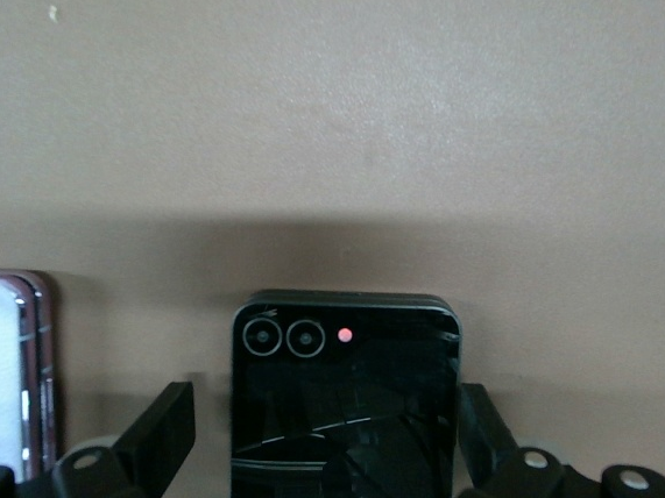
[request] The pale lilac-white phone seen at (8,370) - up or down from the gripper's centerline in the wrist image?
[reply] up
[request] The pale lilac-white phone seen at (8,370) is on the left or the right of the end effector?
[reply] left
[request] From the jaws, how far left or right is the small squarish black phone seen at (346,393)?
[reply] right: 8mm
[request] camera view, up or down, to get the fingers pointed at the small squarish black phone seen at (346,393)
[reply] up
